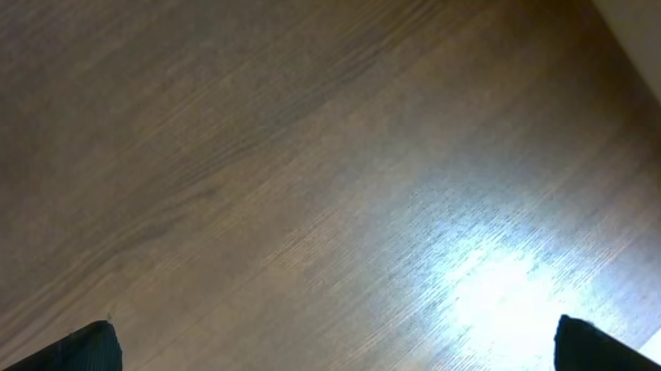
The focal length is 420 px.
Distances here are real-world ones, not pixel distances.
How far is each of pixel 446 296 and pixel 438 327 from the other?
29mm

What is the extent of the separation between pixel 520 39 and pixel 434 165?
14.2 centimetres

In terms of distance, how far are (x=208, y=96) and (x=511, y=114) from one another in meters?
0.27

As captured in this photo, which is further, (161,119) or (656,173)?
(656,173)

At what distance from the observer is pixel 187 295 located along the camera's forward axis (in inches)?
13.30

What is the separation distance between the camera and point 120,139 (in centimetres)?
32.7

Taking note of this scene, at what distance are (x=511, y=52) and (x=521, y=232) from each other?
0.541 ft

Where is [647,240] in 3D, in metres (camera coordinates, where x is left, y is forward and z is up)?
(-0.309, 0.414, -0.054)

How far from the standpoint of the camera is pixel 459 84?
377 mm

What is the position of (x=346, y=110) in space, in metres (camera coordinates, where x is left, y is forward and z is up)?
(-0.013, 0.359, 0.063)

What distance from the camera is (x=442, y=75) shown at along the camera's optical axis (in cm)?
37.4

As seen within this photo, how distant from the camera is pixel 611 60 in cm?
40.5

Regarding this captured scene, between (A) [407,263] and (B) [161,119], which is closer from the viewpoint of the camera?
(B) [161,119]

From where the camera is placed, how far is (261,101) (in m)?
0.35

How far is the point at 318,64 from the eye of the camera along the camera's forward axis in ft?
1.16

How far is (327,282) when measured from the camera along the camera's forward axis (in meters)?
0.36

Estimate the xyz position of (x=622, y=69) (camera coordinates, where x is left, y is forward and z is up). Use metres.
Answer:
(-0.279, 0.407, 0.111)

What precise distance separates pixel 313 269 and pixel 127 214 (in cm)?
15.6

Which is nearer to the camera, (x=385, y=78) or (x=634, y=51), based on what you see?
(x=385, y=78)

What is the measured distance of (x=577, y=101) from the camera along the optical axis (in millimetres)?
399
